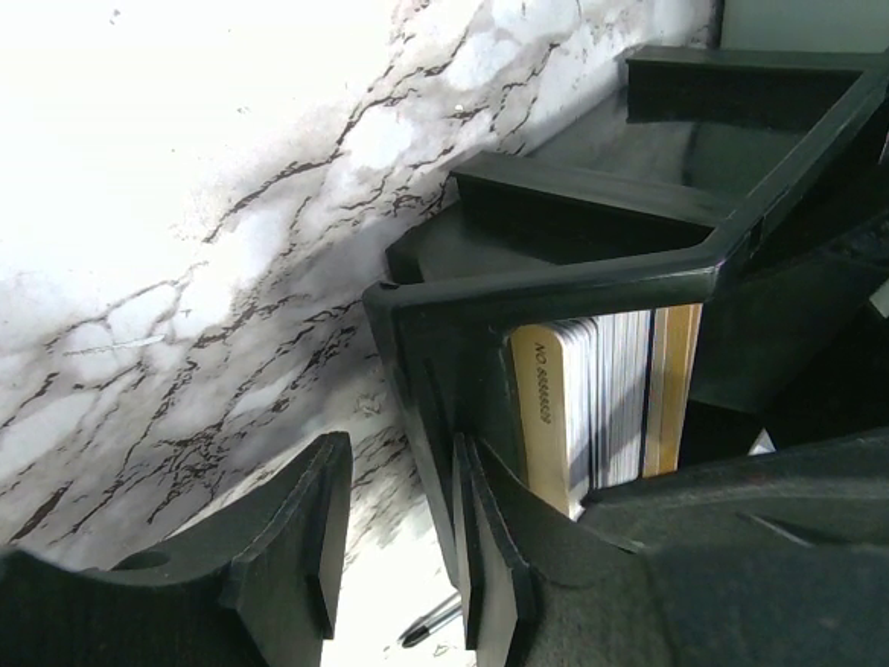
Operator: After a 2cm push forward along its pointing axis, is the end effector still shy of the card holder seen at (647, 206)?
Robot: yes
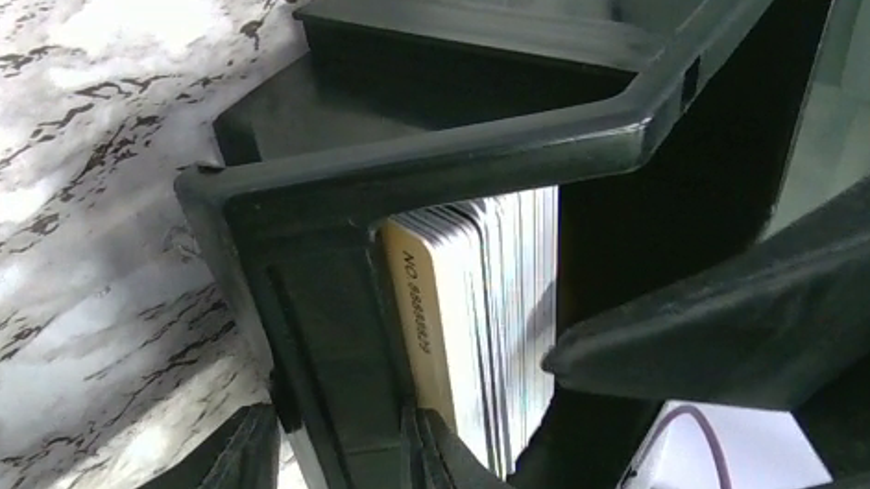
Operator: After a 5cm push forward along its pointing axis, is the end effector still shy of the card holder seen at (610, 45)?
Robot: no
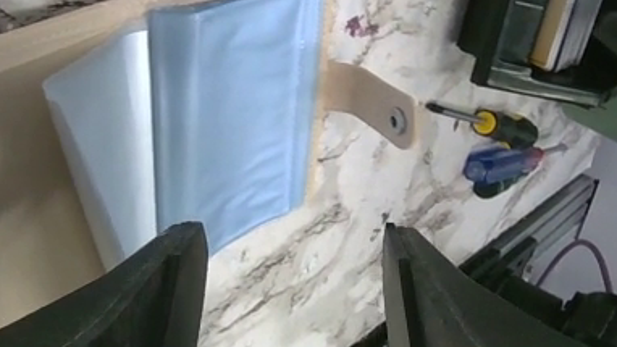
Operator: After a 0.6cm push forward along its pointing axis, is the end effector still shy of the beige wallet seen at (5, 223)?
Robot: yes
